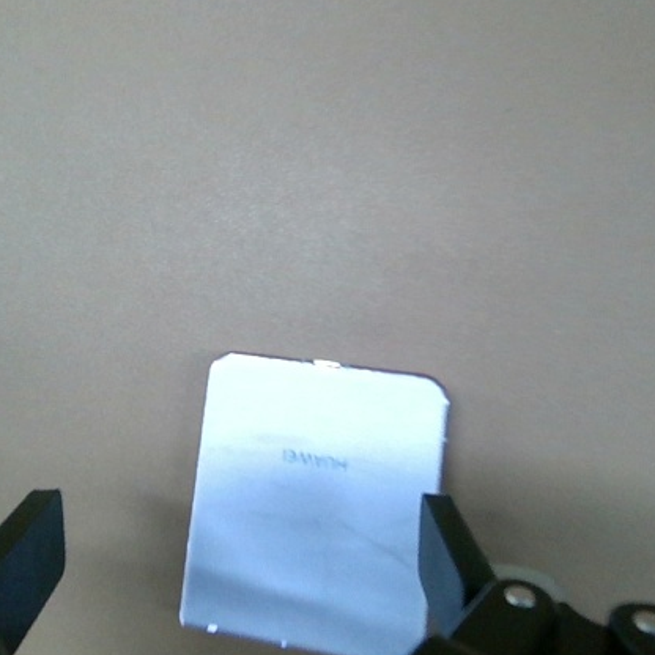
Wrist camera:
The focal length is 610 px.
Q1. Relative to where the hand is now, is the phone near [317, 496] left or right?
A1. Right

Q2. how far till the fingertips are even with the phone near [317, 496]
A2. ~2.7 cm

